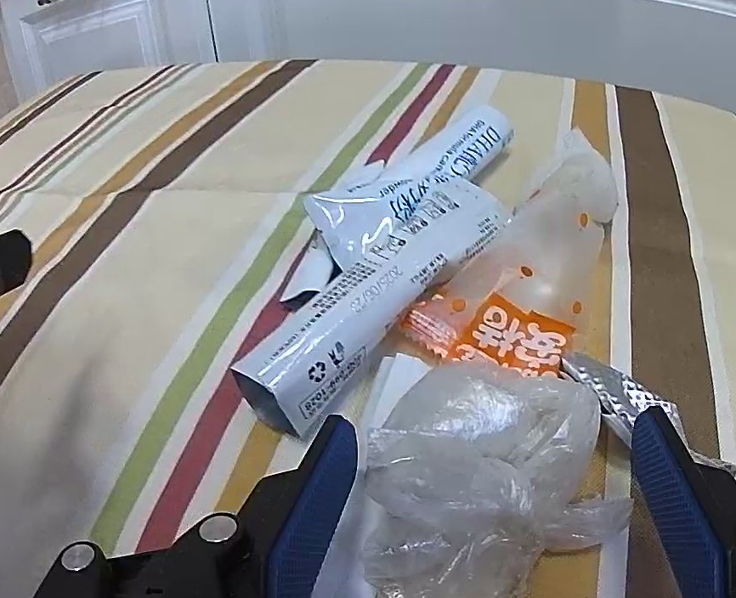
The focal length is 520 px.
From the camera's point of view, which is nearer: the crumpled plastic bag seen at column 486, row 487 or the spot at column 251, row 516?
the spot at column 251, row 516

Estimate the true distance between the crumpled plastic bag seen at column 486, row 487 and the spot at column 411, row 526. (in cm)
2.0 cm

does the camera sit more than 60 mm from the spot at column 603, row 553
yes

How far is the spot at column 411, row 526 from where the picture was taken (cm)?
11.2 cm

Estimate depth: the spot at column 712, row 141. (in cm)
27.3 cm

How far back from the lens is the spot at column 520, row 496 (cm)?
10.9 cm

